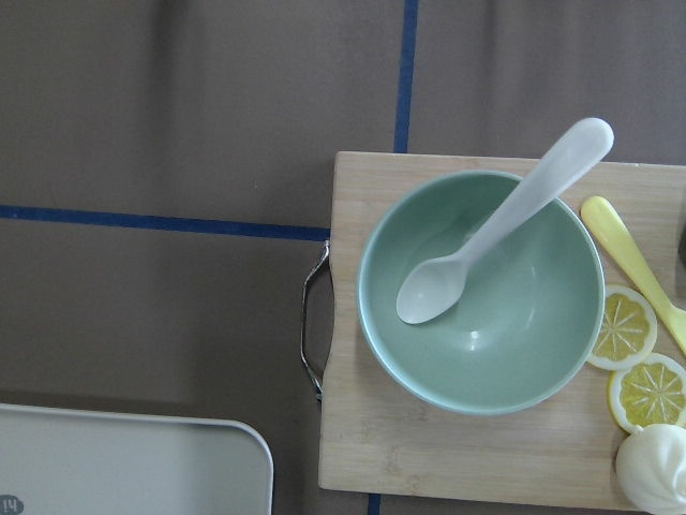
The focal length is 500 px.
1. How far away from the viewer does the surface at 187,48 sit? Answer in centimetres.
Its depth is about 37.7 centimetres.
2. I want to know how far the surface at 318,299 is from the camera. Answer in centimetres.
That's 36.9 centimetres.
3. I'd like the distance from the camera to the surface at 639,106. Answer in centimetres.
Somewhere near 36.3 centimetres.
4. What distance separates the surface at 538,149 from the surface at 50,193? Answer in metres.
Approximately 0.370 metres.
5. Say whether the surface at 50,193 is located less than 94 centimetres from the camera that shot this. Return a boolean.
true
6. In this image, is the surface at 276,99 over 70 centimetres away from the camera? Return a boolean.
false
